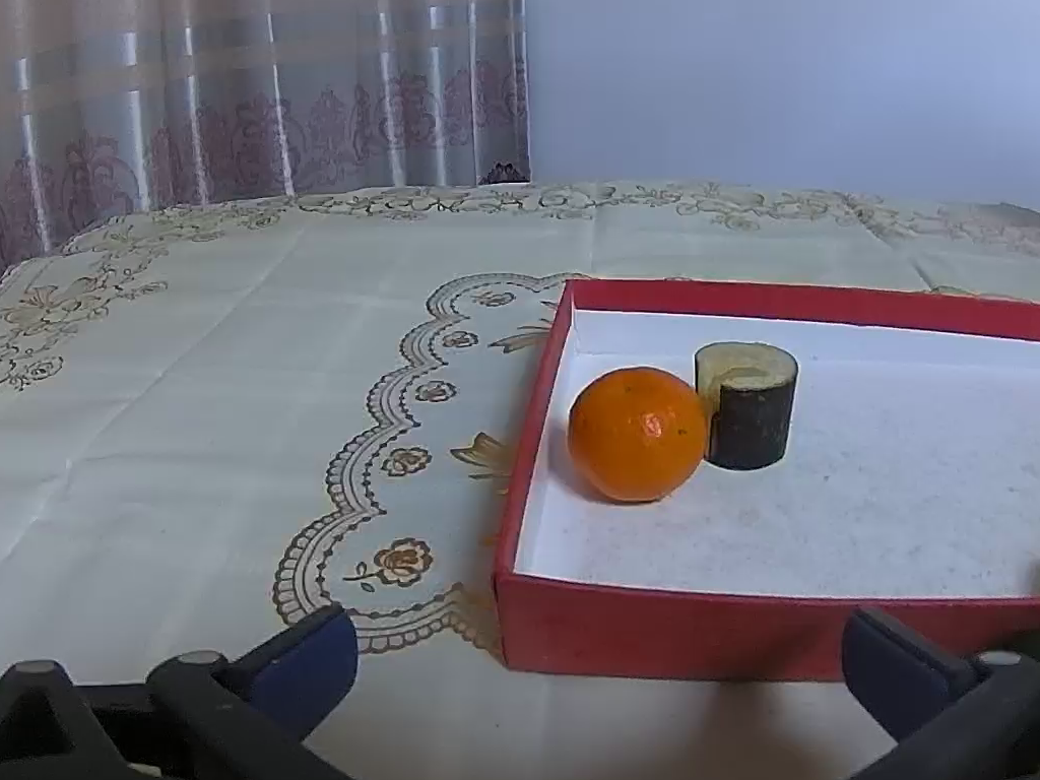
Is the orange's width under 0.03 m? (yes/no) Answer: No
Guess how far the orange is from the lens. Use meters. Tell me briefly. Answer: 0.227 m from the camera.
